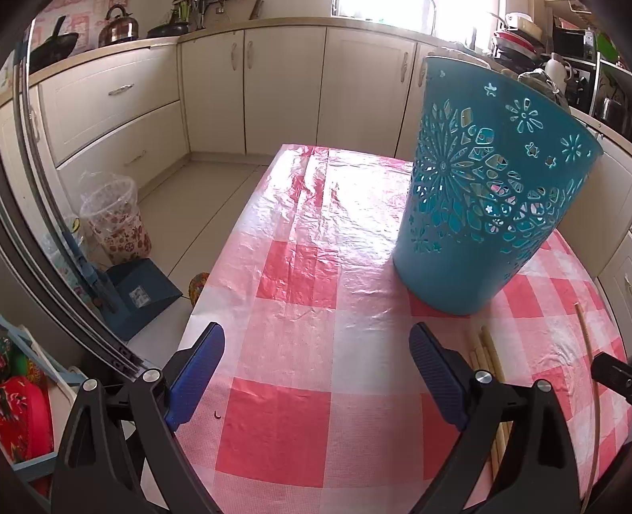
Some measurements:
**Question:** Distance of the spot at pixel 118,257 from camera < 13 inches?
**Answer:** no

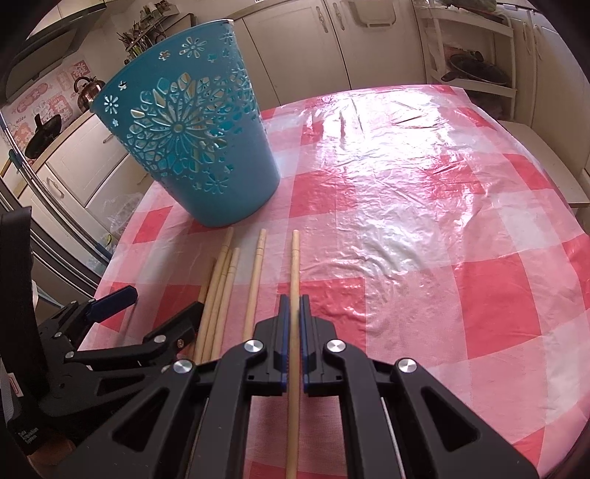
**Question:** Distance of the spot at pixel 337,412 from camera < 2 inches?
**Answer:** no

